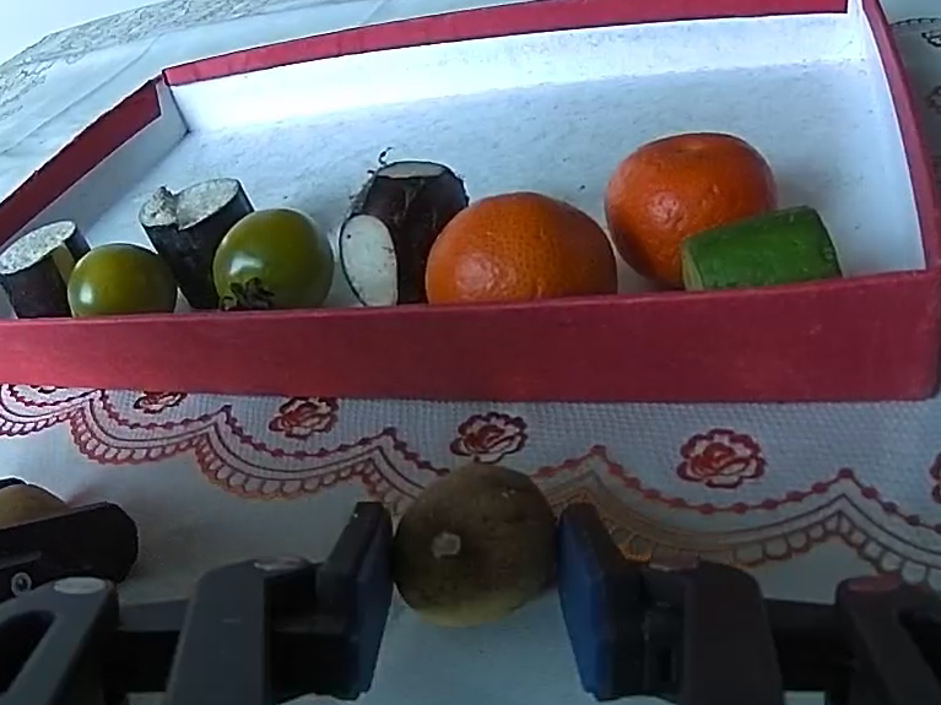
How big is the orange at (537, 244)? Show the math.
Real span ~ 4.0 cm
Edge pixels: (429, 253), (608, 239)
Span in the image = sqrt((608 - 429)**2 + (253 - 239)**2) = 180 px
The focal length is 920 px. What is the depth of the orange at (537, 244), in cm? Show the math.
Distance = focal length * real span / span in the image = 920 * 4.0 / 180 = 20.4 cm
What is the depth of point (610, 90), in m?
0.338
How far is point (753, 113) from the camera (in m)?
0.296
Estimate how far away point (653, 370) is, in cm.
19.2
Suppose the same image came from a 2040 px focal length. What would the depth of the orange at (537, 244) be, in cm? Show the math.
Distance = focal length * real span / span in the image = 2040 * 4.0 / 180 = 45.3 cm
